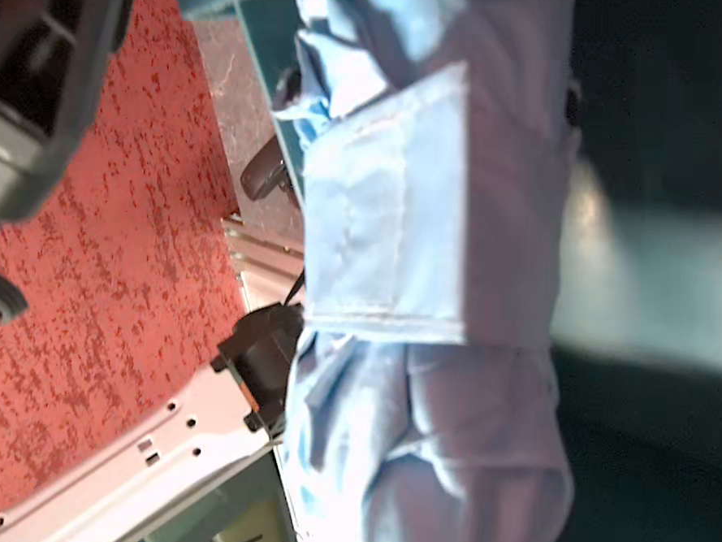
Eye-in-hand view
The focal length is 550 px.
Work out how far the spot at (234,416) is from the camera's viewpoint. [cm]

38.9 centimetres

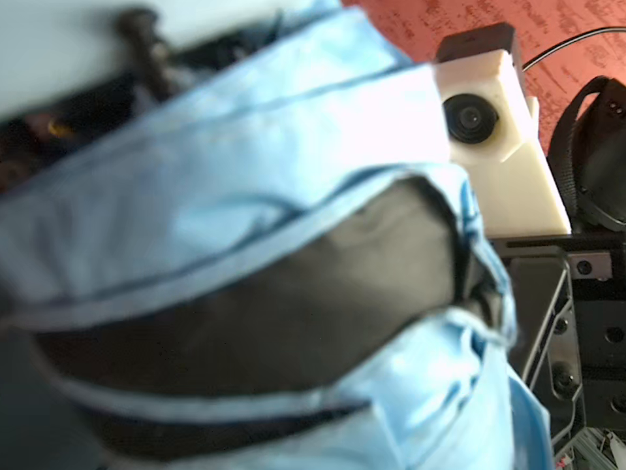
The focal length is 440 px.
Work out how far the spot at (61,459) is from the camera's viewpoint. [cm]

23.5 centimetres

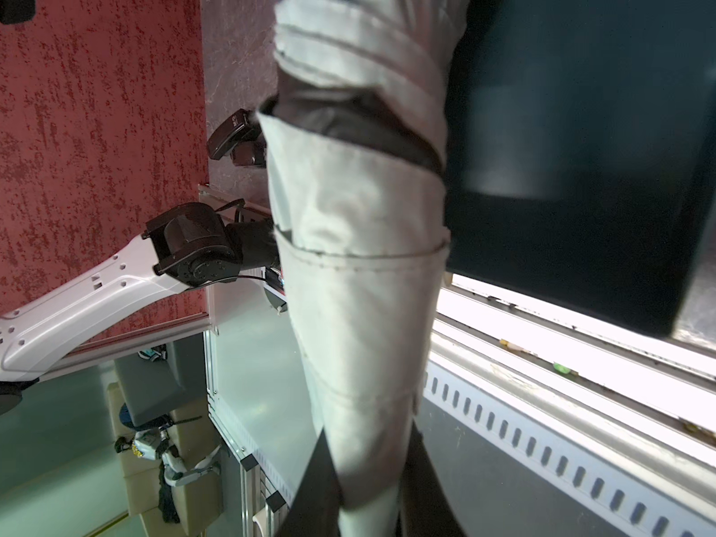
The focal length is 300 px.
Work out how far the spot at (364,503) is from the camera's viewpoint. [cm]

7.1 centimetres

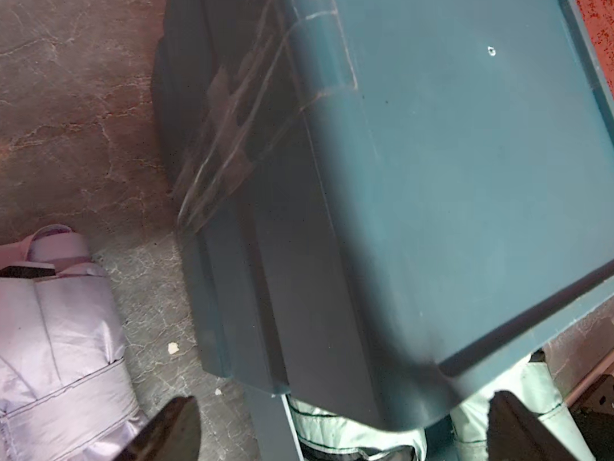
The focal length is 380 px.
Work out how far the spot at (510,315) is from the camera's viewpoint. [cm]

12.0 centimetres

